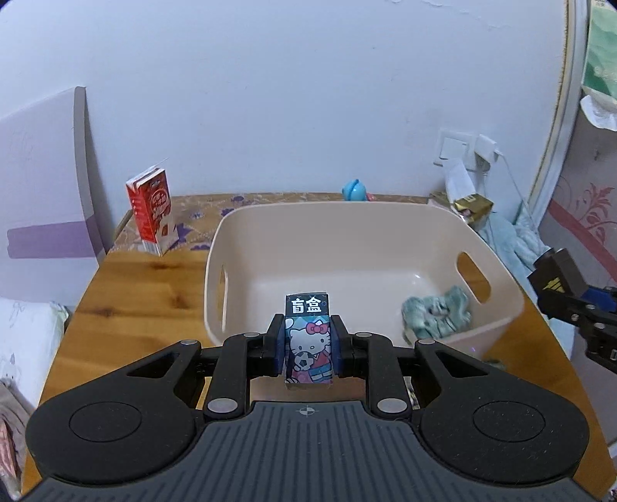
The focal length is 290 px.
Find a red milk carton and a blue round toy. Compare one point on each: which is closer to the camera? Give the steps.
Red milk carton: at (151, 210), depth ≈ 37.9 cm
Blue round toy: at (354, 190), depth ≈ 52.3 cm
Compare the depths: 37.9 < 52.3
Answer: red milk carton
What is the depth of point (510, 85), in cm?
48.3
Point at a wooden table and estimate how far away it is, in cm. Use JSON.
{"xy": [127, 301], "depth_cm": 34.5}
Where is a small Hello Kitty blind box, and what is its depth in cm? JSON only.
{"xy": [308, 340], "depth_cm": 13.2}
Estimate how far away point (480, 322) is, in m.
0.288
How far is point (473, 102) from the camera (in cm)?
51.8
